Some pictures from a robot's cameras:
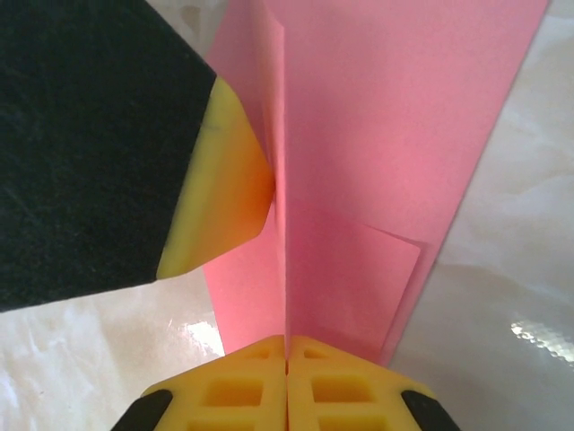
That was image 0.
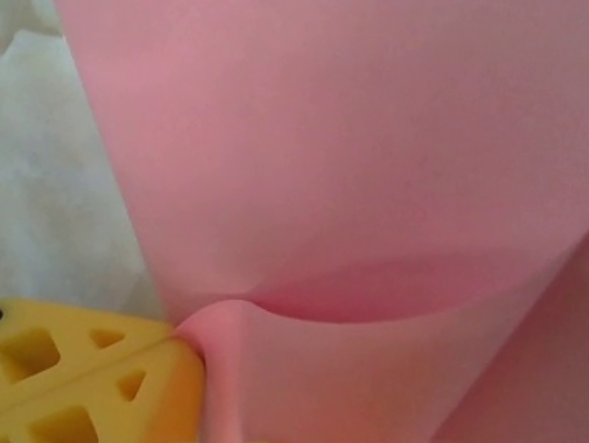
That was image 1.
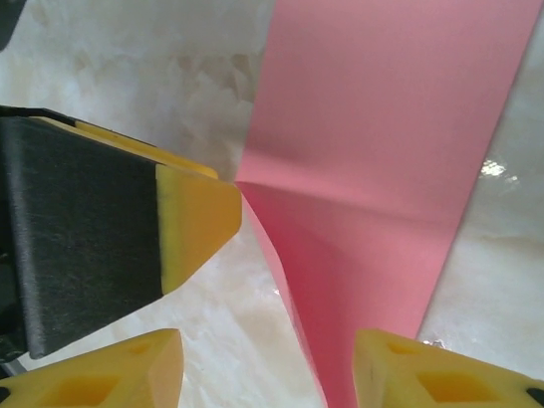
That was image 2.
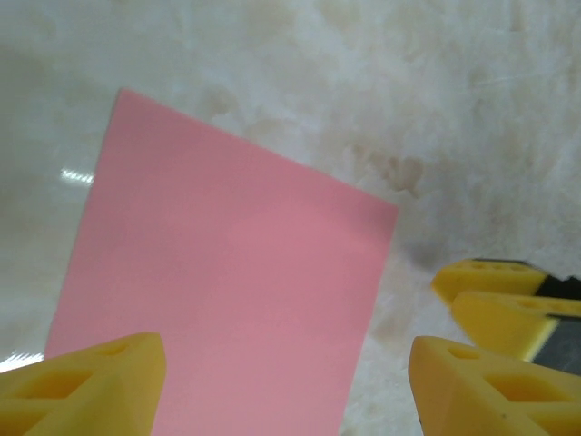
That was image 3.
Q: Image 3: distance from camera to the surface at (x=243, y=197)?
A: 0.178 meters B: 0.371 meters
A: A
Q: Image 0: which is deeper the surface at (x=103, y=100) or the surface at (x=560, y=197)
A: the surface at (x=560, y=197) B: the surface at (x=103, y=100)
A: A
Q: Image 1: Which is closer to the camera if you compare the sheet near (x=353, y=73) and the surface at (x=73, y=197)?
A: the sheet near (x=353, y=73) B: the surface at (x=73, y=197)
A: A
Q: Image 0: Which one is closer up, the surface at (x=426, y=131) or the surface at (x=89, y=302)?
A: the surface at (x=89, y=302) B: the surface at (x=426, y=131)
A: B
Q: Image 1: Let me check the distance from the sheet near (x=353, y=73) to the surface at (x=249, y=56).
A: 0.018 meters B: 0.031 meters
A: A
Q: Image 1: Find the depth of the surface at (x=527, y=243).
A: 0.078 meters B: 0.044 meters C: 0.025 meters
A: A
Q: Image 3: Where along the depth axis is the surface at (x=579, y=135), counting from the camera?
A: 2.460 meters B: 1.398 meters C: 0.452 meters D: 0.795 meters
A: C
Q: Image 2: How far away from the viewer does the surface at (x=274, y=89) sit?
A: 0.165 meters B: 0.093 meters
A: A
